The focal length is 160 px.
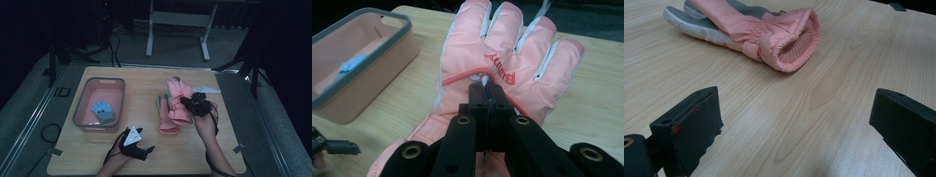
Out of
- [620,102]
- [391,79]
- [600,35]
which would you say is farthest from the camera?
[600,35]

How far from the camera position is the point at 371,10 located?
414 mm

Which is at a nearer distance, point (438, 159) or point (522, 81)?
point (438, 159)

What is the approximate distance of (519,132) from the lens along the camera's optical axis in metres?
0.06

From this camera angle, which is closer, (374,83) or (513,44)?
(513,44)

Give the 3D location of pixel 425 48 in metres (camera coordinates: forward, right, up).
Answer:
(0.431, -0.115, 0.108)

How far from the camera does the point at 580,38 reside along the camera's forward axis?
0.38 m

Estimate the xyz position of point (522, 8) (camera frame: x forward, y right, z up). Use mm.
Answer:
(1590, 550, 796)

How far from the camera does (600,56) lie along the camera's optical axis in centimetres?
34.1

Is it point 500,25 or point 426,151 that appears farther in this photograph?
point 500,25

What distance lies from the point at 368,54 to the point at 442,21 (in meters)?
0.23

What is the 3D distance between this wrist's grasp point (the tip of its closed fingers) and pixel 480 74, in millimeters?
18

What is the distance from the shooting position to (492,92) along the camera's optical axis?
92 mm

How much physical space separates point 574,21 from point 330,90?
5.575 feet

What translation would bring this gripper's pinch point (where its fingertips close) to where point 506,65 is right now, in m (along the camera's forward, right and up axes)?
(0.022, 0.024, 0.025)

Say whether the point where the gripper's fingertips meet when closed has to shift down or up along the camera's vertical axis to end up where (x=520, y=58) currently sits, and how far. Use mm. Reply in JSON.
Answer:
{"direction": "up", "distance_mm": 33}

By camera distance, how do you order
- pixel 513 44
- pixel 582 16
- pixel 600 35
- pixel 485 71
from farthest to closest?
pixel 582 16 → pixel 600 35 → pixel 513 44 → pixel 485 71

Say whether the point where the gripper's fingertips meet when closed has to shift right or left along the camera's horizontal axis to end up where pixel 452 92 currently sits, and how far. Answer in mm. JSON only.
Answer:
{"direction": "left", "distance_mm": 21}

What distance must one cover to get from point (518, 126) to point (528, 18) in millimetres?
1644

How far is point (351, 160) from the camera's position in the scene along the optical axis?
27.2 centimetres

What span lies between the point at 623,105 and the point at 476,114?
32.5 centimetres

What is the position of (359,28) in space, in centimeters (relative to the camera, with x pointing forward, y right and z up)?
(43.3, -29.6, 16.3)

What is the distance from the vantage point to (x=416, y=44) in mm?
401

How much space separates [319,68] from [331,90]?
7.57 inches

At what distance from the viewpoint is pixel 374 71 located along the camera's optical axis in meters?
0.32

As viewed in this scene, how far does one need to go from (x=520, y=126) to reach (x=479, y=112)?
0.02 m

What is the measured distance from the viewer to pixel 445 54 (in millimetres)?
128
